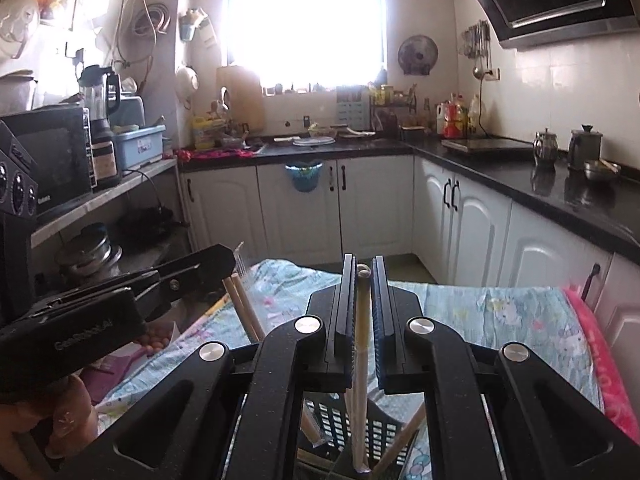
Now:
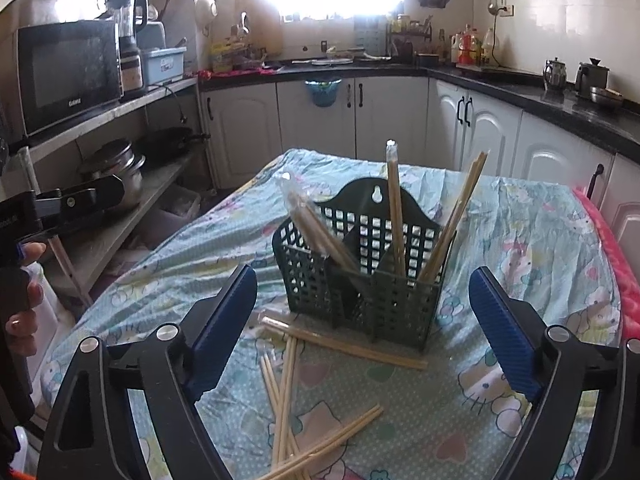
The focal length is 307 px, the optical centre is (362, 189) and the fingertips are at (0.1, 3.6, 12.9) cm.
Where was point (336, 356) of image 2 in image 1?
out of view
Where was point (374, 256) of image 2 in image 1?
[338, 432]
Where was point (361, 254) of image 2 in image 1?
[326, 429]
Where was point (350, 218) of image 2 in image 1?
[310, 404]
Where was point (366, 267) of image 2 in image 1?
[332, 438]
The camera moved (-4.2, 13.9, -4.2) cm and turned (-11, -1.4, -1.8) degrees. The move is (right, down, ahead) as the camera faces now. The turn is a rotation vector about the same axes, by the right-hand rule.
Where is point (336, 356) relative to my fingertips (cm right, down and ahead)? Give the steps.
In image 1: out of view, so can't triangulate
Estimated depth ≈ 29.5 cm
Right of the camera ≈ -2.9 cm
Down from the camera ≈ 17.9 cm
From the fingertips = (right, down, depth) - fingertips = (-2.9, 17.9, 29.5) - (0.1, 3.6, 12.9) = (-3.0, 14.3, 16.6) cm
Would the fingertips close on that exact spot? no
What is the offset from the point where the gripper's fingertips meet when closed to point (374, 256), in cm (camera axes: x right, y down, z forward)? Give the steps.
In image 1: (338, 432)
Lens distortion: too large to triangulate
Estimated depth ≈ 35.7 cm
Right of the camera = (x - centre x) × depth / focal length = (374 - 362) × 35.7 / 307 = 1.4 cm
Down from the camera = (y - centre y) × depth / focal length = (256 - 189) × 35.7 / 307 = 7.8 cm
From the fingertips = (right, down, depth) - fingertips = (1.4, 7.8, 35.7) - (0.1, 3.6, 12.9) = (1.3, 4.2, 22.8) cm
Would the fingertips close on that exact spot? no
